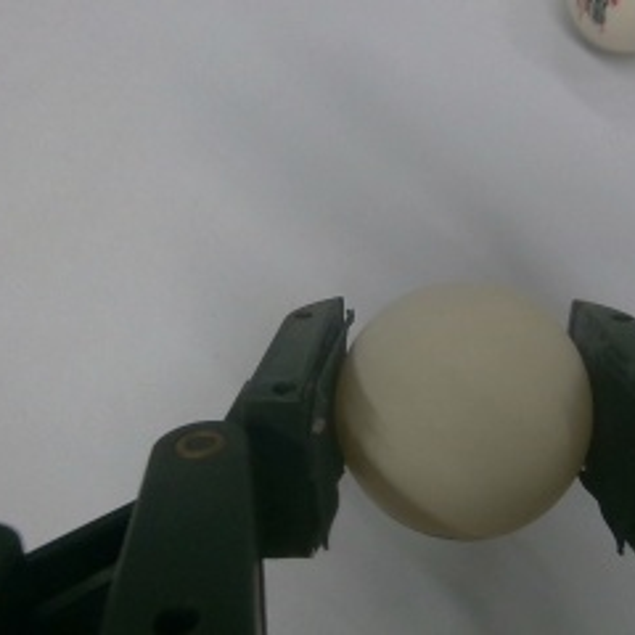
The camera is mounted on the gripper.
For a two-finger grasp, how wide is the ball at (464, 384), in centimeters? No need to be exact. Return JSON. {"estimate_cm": 4}
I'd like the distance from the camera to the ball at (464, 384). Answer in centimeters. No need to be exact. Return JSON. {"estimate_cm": 8}
